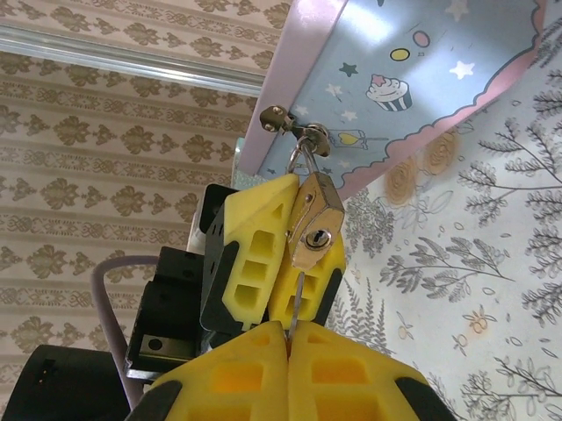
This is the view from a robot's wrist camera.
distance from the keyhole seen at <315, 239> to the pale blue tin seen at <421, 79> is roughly 3 in
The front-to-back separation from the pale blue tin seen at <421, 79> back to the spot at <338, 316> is 8 in.
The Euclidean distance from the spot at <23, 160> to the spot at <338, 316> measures 29 in.
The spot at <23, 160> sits 28 in from the camera.
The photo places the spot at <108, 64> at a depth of 30 in.
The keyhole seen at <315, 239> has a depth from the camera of 5 in.
